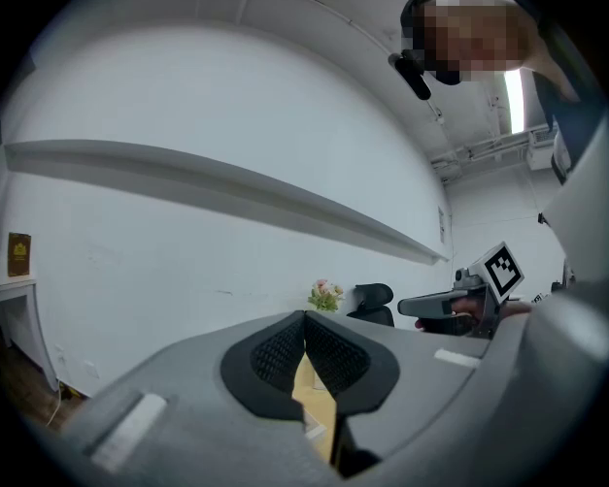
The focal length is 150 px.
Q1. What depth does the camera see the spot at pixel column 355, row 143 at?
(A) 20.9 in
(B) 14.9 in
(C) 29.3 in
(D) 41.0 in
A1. D

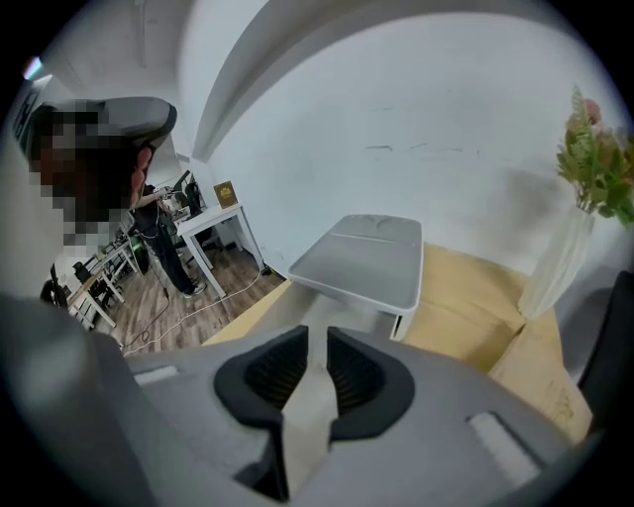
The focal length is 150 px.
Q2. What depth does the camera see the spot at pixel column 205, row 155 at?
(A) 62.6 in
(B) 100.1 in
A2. A

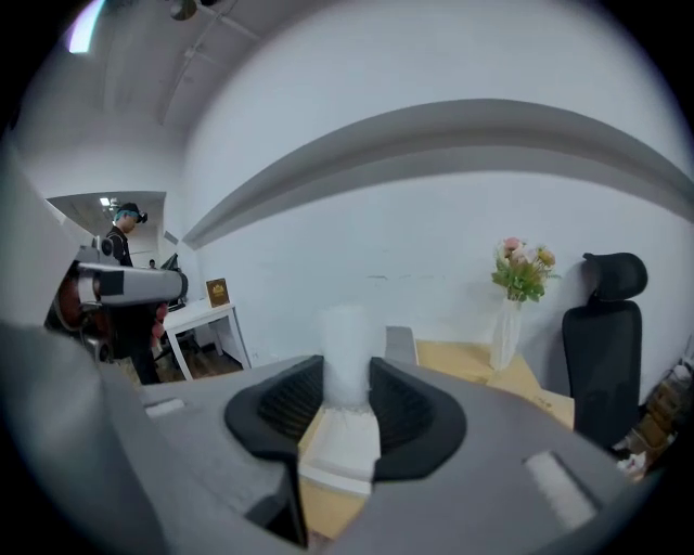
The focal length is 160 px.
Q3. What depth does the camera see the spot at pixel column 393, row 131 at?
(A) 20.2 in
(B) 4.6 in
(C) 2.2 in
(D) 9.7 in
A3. A

